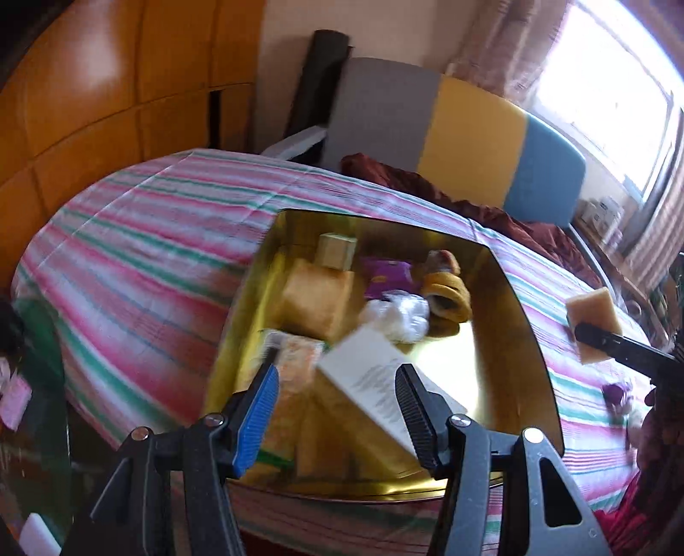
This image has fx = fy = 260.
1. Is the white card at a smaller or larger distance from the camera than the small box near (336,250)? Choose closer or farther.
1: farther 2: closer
2
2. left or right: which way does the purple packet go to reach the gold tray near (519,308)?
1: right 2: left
1
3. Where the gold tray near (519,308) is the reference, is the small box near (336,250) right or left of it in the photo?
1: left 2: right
1
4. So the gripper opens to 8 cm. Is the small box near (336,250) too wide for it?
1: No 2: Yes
1
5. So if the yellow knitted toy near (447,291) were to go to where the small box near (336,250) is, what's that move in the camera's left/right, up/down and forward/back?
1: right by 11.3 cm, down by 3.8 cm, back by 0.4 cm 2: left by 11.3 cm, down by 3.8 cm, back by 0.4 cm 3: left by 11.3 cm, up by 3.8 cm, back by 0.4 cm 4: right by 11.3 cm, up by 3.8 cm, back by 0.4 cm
3
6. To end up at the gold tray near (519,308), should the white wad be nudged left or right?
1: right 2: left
1
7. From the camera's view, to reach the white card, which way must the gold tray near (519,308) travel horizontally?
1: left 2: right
1
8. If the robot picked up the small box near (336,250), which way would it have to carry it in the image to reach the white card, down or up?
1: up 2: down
2
